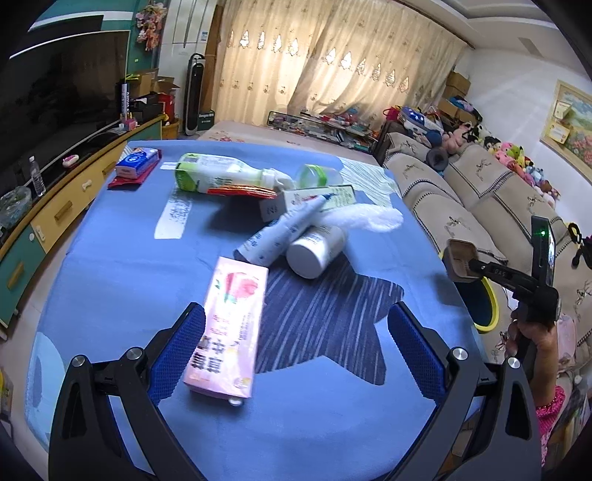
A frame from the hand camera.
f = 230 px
**How far from the camera would you say the spot at pixel (362,305) is?
(A) 132 mm (B) 255 mm**
(B) 255 mm

**How much more distant than the spot at pixel (389,361) is the spot at pixel (276,98)?
(A) 2169 mm (B) 701 mm (C) 1233 mm (D) 3814 mm**
(A) 2169 mm

**Find the depth of the spot at pixel (199,77).
(A) 1664 mm (B) 938 mm (C) 2952 mm (D) 5238 mm**
(A) 1664 mm

**Seen from the camera, which is farther off, the spot at pixel (237,80) or the spot at pixel (285,356)?
(A) the spot at pixel (285,356) (B) the spot at pixel (237,80)**
(B) the spot at pixel (237,80)

**What depth does the camera see the spot at pixel (165,402) at?
(A) 72 mm (B) 244 mm (C) 132 mm (D) 39 mm**
(C) 132 mm

**The spot at pixel (237,80) is how far from the spot at pixel (362,305)?
(A) 2874 mm (B) 4980 mm**
(A) 2874 mm

